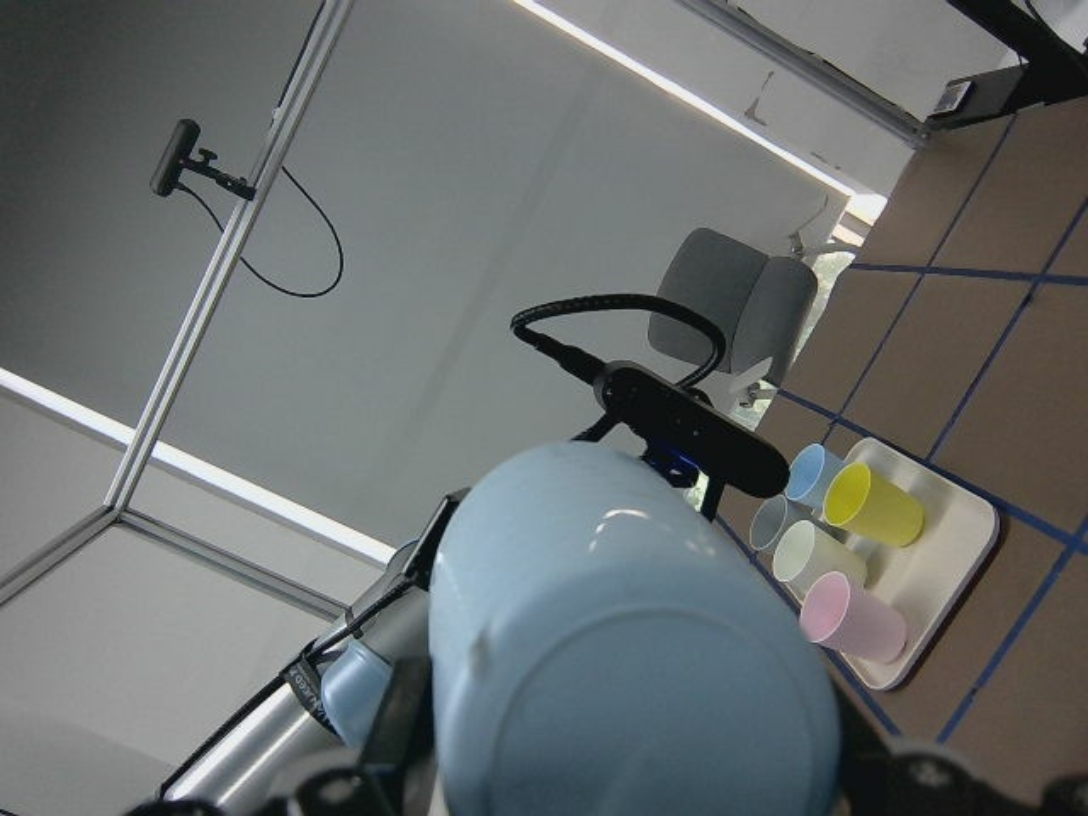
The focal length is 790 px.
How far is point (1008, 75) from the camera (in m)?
1.130
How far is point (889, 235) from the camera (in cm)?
125.5
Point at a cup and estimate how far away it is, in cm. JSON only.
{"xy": [844, 619], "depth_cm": 77.2}
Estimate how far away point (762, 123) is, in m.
2.283
